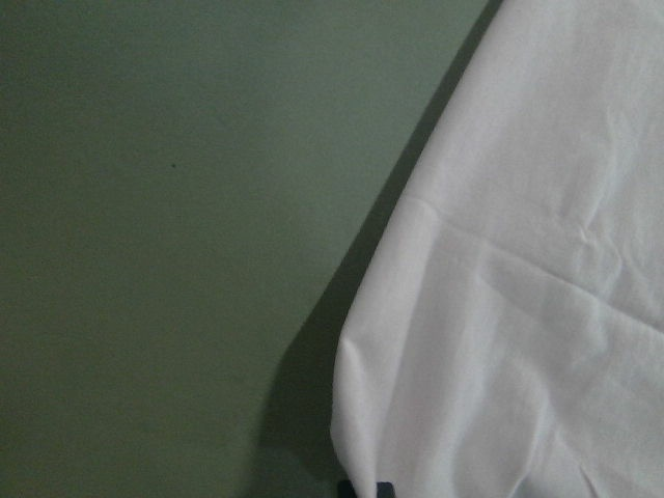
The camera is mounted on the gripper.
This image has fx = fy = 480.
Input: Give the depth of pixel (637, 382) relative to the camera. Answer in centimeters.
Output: About 18.5cm.
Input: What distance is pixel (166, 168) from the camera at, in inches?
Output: About 7.0in.
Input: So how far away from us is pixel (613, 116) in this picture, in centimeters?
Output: About 19.5cm.
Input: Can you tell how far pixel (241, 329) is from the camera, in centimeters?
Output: About 17.5cm.
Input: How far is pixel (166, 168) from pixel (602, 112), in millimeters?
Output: About 173mm.
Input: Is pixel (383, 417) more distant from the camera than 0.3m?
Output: No.
